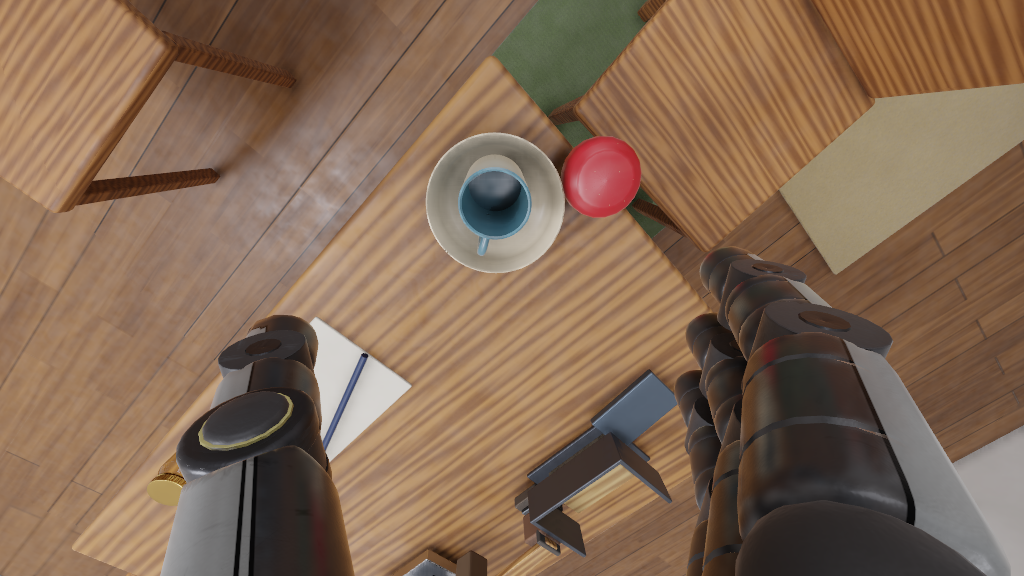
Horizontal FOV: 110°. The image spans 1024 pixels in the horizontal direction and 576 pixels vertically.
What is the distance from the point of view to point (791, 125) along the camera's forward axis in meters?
0.715

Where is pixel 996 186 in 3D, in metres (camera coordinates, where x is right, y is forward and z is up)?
(1.700, 1.263, 0.356)

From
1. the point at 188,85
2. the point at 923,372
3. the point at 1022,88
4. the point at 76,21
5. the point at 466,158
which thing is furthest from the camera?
the point at 923,372

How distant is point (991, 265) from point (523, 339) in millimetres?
1994

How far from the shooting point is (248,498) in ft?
0.229

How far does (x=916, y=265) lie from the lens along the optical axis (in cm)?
136.9

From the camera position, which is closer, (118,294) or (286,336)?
(286,336)

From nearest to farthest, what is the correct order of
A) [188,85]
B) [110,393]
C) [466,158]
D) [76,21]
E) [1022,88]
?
[466,158], [76,21], [188,85], [1022,88], [110,393]

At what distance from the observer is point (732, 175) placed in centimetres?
74.8

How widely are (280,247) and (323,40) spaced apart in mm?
659

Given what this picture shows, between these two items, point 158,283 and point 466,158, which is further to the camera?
point 158,283

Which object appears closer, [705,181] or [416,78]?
[705,181]

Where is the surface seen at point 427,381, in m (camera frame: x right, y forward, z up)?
(-0.144, 0.615, -0.160)

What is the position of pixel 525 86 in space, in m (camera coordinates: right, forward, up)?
(0.040, 1.068, 0.598)

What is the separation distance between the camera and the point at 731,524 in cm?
7.3

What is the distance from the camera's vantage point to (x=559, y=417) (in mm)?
657

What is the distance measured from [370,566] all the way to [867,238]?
6.080 ft

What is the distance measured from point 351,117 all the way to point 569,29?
0.689m

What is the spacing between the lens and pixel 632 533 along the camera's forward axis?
6.264 feet

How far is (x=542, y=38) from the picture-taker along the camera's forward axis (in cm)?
102.3

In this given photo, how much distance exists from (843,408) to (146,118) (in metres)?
1.618

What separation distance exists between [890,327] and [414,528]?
1925 mm

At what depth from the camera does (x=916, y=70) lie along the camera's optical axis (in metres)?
0.586
